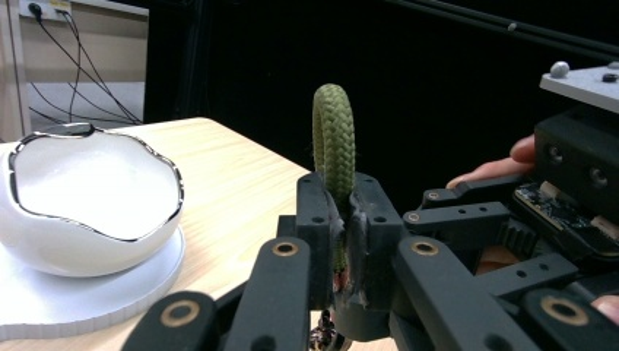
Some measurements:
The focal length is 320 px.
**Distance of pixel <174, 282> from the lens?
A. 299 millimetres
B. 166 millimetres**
A.

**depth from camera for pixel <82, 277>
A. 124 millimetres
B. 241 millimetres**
B.

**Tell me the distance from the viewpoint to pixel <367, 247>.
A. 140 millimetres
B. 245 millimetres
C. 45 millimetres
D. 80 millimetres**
D.

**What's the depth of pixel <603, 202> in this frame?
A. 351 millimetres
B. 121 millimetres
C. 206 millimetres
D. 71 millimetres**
B.

